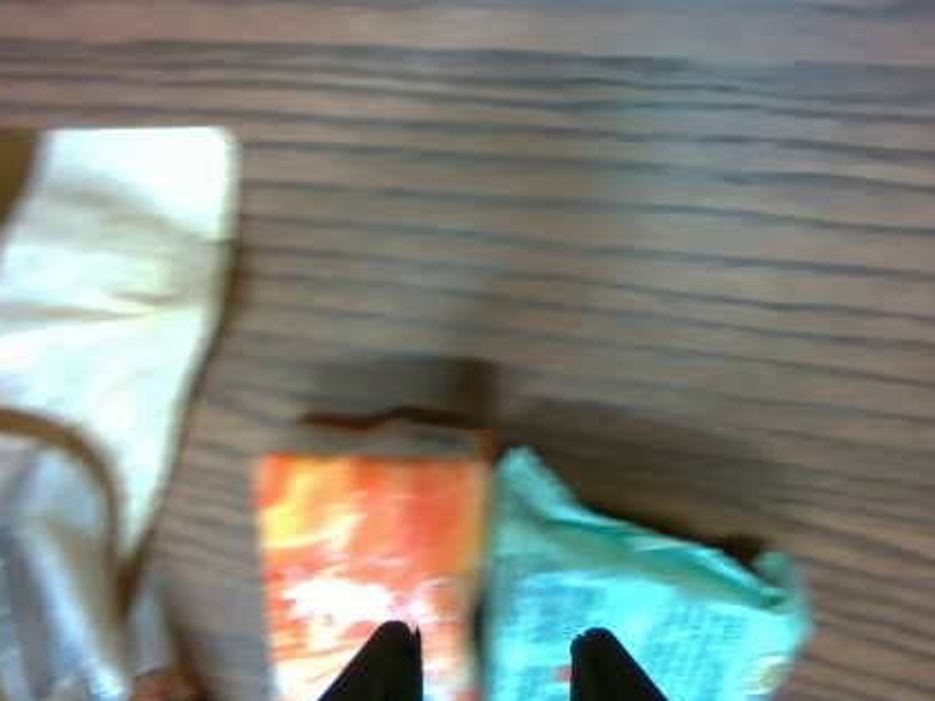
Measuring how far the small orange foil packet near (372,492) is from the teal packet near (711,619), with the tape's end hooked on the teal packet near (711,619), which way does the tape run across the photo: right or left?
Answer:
Left
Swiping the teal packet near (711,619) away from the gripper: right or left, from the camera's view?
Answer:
Right
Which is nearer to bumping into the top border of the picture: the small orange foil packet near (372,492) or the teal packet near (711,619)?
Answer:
The small orange foil packet
